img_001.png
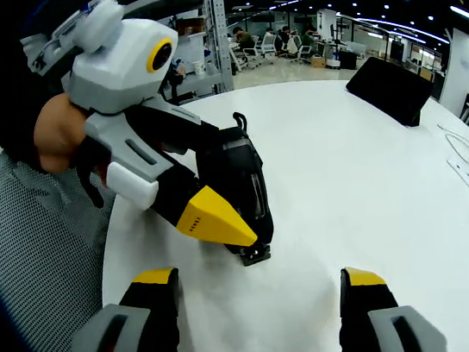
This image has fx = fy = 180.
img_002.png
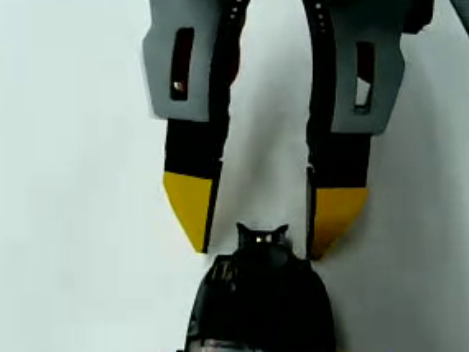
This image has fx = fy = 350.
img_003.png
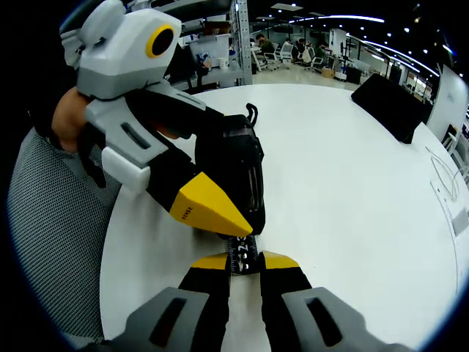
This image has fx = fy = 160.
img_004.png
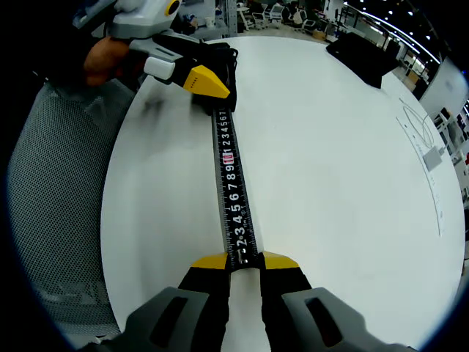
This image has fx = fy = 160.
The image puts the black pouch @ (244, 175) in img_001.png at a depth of 11.9 cm.
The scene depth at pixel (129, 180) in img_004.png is 15.8 cm.
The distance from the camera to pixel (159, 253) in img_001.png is 16.5 cm.
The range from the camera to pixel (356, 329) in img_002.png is 15.5 cm.
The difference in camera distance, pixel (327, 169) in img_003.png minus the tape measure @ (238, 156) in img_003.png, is 8.7 cm.
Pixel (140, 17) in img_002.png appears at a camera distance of 26.2 cm.
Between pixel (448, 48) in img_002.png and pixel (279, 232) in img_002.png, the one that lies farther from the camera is pixel (448, 48) in img_002.png.
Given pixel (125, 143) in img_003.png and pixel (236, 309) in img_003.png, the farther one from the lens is pixel (236, 309) in img_003.png.
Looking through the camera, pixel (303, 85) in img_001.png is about 45.2 cm away.
